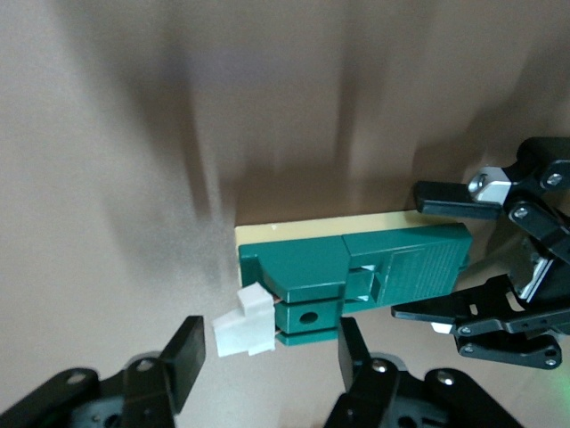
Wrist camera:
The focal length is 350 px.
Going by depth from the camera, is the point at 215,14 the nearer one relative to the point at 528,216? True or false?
True.
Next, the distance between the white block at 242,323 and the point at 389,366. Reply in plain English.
The estimated distance from the point at 389,366 to the white block at 242,323 is 2.5 in.
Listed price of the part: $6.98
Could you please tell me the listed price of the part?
It is $6.98.
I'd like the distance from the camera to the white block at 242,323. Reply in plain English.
Relative to the camera, the white block at 242,323 sits at a depth of 5.8 in.
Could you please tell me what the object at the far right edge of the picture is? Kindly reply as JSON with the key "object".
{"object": "black robotic gripper"}
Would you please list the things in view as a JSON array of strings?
["green plastic part", "pale yellow block", "small white piece", "black gripper fingers", "plain light surface"]
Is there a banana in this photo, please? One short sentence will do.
No, there is no banana in the photo.
